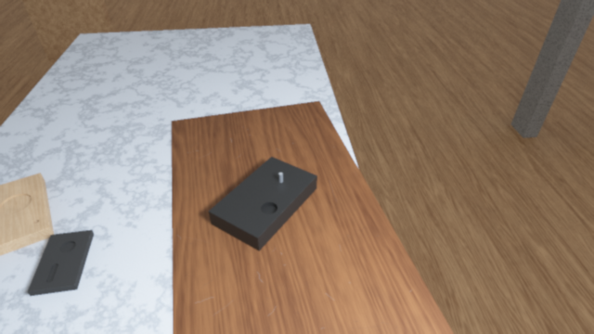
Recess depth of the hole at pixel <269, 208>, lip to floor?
0.7 cm.

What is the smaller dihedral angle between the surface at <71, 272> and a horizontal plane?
0 degrees.

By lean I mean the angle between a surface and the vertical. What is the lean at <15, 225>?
90 degrees.

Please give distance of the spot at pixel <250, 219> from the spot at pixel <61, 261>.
24.7 cm.

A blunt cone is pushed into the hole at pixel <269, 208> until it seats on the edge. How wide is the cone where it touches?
2.4 cm.

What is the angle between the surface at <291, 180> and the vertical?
90 degrees.

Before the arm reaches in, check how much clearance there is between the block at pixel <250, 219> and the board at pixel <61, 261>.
16.3 cm.

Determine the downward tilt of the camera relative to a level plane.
40 degrees.

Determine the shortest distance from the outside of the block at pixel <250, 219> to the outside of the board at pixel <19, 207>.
21.9 cm.

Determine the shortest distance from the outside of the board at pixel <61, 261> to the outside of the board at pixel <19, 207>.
0.5 cm.

